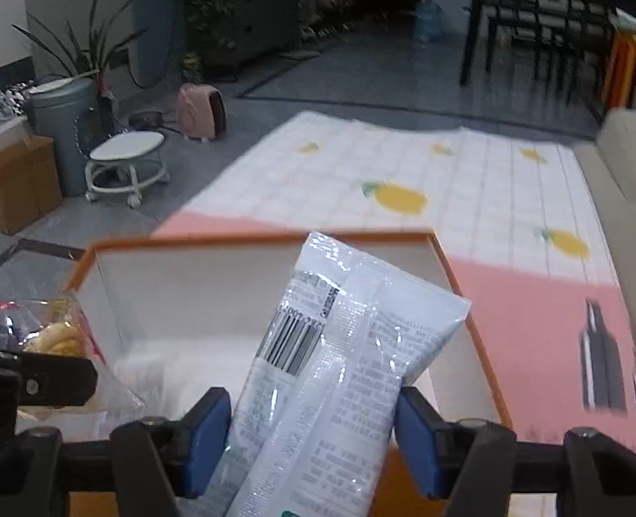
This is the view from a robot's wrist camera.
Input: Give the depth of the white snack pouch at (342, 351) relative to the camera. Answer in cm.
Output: roughly 14.7 centimeters
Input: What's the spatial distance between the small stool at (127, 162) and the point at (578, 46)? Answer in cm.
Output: roughly 282.4 centimeters
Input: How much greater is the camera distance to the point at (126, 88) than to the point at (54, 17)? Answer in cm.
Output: roughly 64.4 centimeters
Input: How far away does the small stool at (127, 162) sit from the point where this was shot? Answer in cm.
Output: roughly 152.2 centimeters
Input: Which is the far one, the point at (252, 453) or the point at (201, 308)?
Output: the point at (201, 308)
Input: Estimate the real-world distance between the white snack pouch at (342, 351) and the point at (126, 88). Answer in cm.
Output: roughly 271.5 centimeters
